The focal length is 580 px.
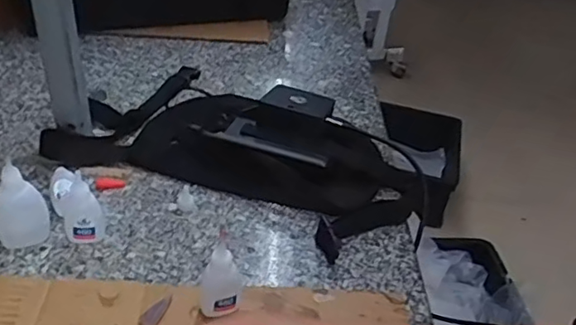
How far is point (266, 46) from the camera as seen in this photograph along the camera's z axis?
880mm

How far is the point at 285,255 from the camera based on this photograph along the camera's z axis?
1.824 ft

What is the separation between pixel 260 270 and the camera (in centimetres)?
53.7

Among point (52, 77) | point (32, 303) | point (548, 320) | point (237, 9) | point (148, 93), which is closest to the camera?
point (32, 303)

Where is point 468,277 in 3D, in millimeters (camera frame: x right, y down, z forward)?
(369, 235, 1198)

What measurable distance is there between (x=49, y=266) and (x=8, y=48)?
0.428 meters

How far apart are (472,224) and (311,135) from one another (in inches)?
42.35

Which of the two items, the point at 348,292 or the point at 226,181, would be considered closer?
the point at 348,292

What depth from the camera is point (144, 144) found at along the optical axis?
26.07 inches

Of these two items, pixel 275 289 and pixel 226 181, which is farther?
pixel 226 181

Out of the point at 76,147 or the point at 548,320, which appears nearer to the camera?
the point at 76,147

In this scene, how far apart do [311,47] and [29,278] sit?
531 mm

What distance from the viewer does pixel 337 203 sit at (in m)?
0.595

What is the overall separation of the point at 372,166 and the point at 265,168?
0.119 meters

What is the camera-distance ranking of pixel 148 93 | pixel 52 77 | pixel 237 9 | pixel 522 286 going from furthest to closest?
pixel 522 286 → pixel 237 9 → pixel 148 93 → pixel 52 77

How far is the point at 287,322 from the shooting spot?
0.351m

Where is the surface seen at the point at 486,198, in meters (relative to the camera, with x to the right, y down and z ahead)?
(0.537, 0.098, 1.585)

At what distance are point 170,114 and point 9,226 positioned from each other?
23.4 cm

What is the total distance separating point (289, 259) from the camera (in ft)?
1.814

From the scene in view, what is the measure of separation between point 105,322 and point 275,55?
50.1cm

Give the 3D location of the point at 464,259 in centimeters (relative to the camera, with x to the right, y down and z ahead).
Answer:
(36.7, 20.2, 121.3)

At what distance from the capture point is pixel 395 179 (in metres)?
0.634

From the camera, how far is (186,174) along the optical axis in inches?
24.74
